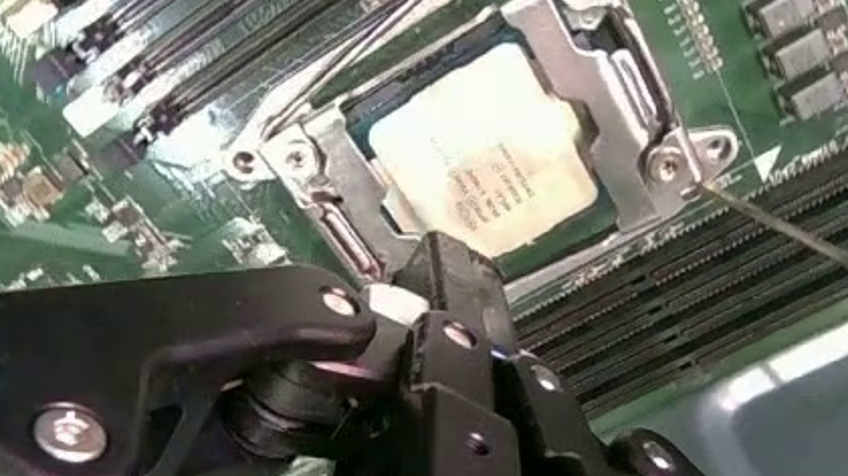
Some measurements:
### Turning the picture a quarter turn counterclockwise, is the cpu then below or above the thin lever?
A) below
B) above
A

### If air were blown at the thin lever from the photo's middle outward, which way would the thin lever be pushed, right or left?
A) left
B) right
B

